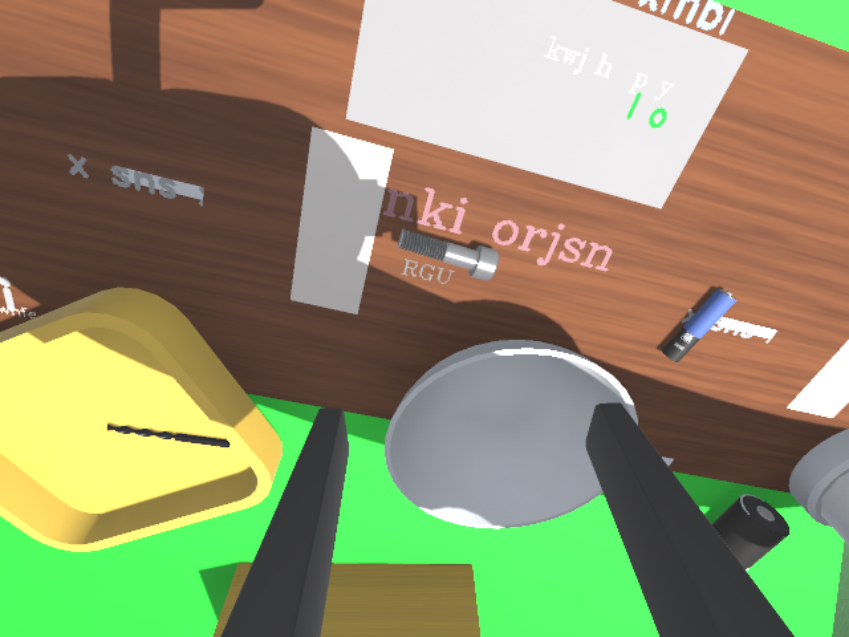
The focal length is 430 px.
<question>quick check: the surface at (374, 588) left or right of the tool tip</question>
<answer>Left.</answer>
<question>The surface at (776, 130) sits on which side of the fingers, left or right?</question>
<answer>Right.</answer>
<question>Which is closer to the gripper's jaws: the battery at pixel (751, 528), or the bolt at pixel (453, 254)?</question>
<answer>The bolt.</answer>
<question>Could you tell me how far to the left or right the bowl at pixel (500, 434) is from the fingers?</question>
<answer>40 mm right.</answer>
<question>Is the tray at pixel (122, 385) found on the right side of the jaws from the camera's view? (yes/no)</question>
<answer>No.</answer>
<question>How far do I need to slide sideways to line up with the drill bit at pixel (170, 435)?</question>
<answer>166 mm left.</answer>
